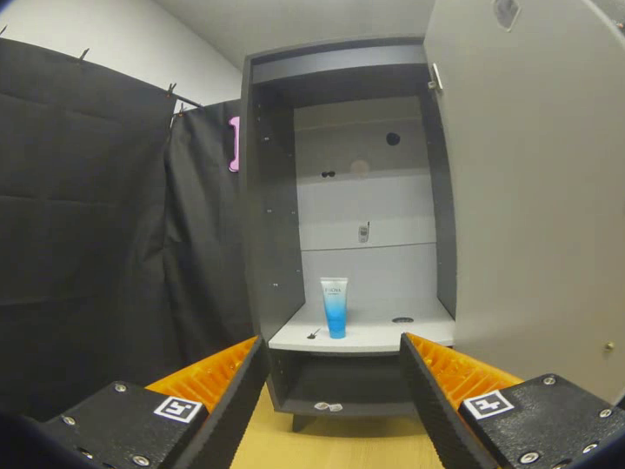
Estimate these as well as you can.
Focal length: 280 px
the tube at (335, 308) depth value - 0.478 metres.
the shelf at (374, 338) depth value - 0.455 metres.
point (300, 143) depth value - 0.698 metres.
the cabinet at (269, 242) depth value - 0.536 metres.
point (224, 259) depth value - 1.019 metres.
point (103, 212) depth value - 0.795 metres.
